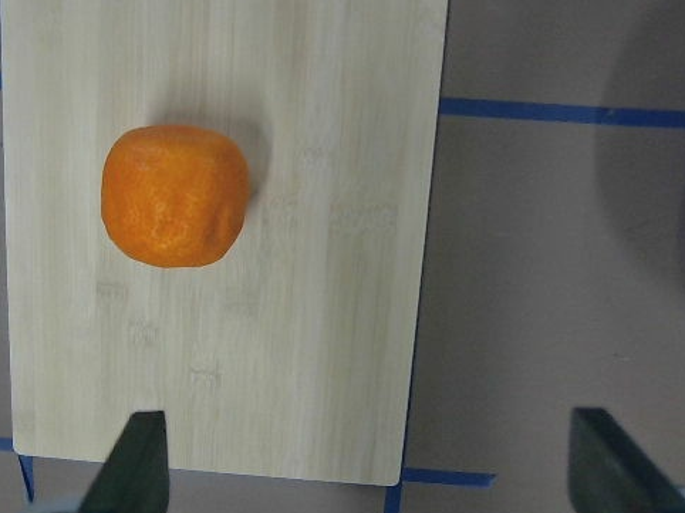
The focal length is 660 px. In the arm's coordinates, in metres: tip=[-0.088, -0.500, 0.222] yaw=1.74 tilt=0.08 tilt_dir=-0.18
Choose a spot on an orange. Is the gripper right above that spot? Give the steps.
Orange: pixel (175, 198)
Going straight down, the gripper lands at: (343, 220)
Offset right in the image: about -0.080 m
Offset up in the image: about 0.029 m
Image right, in the arm's axes = (cos(yaw), sin(yaw)) = (cos(1.74), sin(1.74)) = (-0.168, 0.986)
Image up, in the arm's axes = (-sin(yaw), cos(yaw)) = (-0.986, -0.168)
Move = offset right * image right + offset up * image up = -0.080 * (-0.168, 0.986) + 0.029 * (-0.986, -0.168) = (-0.015, -0.084) m
Target = tip + move = (-0.088, -0.500) + (-0.015, -0.084) = (-0.103, -0.584) m
Distance to move = sqrt((-0.015)^2 + (-0.084)^2) = 0.085 m
Lined up (within 0.02 m)? 0.085 >= 0.02, so no
